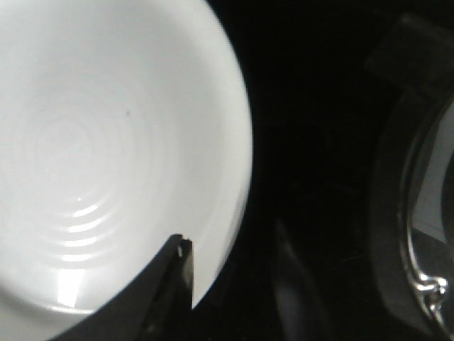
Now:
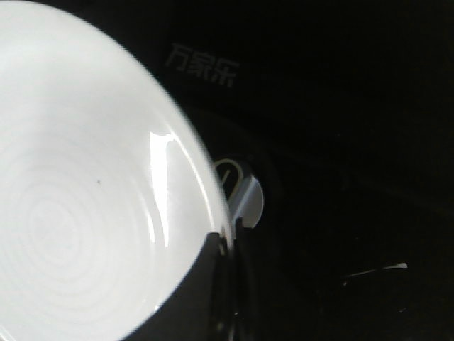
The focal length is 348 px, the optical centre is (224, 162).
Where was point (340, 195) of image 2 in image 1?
out of view
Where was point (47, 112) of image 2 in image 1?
out of view
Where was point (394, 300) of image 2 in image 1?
out of view
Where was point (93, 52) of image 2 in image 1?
out of view
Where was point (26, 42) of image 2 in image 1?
out of view
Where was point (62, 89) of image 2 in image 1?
out of view
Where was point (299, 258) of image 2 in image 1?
out of view
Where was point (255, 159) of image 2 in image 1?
out of view
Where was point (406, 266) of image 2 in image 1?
out of view
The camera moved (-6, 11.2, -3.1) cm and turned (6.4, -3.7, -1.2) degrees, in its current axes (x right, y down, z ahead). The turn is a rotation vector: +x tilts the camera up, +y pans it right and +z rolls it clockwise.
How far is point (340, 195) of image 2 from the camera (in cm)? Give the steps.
Same point in image 1: out of view, so can't triangulate
Depth by eye ≈ 18.3 cm
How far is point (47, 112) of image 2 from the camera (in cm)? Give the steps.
Same point in image 1: out of view, so can't triangulate
Depth by eye ≈ 14.2 cm
